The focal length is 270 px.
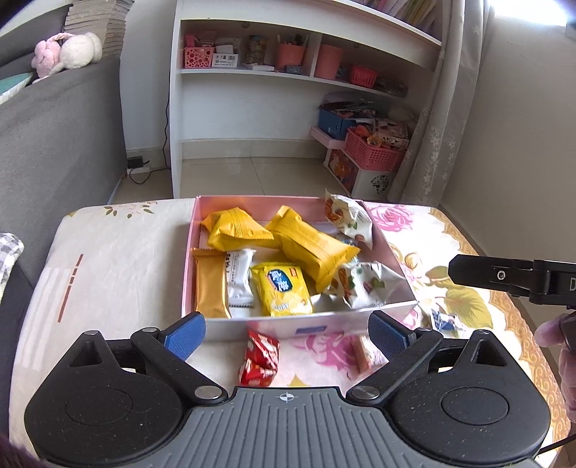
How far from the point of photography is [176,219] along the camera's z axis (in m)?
0.379

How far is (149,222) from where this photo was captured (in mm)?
365

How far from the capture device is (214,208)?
0.375 m

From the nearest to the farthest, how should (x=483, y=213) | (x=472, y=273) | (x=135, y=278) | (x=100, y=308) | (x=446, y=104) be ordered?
1. (x=472, y=273)
2. (x=100, y=308)
3. (x=135, y=278)
4. (x=446, y=104)
5. (x=483, y=213)

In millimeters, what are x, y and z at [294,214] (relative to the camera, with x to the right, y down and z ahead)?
(8, -46, 350)

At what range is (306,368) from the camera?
0.258 metres

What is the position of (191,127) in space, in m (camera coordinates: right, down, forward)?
(-0.435, -0.545, 1.063)

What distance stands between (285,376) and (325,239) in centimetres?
16.6

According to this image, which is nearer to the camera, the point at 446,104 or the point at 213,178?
the point at 446,104

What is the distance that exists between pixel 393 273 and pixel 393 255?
75 mm

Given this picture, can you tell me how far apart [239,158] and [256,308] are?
109.0 cm

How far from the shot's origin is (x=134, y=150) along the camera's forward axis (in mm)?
978

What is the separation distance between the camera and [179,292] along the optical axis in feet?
0.965

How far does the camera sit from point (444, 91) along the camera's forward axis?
2.194 ft

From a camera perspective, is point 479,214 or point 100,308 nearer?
point 100,308

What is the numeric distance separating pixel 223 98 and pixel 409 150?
80.0 cm

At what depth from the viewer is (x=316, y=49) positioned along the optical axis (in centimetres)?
80.0
